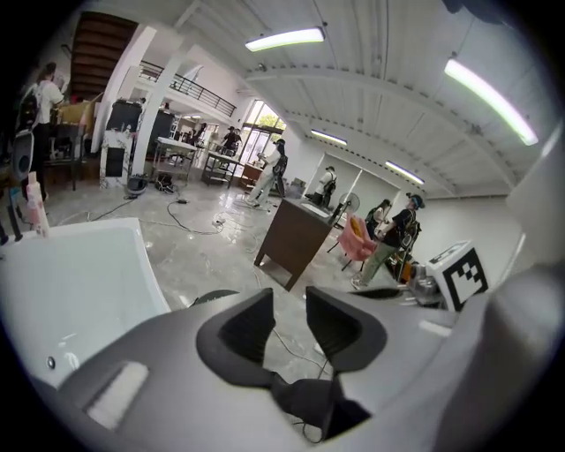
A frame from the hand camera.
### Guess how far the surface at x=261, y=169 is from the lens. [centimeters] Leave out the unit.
386.9

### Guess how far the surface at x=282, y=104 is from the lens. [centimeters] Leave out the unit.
314.3

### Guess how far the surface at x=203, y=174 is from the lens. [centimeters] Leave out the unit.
277.9

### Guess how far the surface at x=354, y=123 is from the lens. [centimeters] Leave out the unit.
258.6

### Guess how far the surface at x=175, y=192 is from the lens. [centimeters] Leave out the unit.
179.5

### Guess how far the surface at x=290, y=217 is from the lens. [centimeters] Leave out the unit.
106.7

